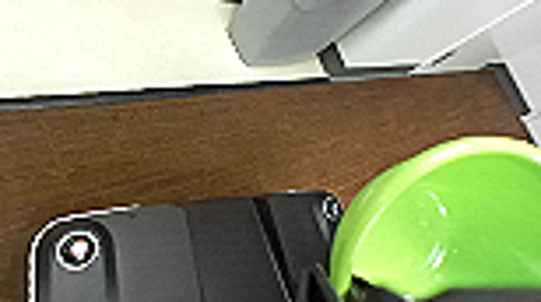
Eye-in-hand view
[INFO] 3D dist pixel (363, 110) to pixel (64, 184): 105.1 cm
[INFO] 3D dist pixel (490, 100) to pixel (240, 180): 184.5 cm
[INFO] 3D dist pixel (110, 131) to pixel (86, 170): 11.5 cm
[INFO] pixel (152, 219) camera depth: 56.7 cm
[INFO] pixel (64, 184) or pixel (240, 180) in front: Pixel (64, 184)
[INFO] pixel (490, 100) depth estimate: 197.5 cm
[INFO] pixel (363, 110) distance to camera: 130.1 cm
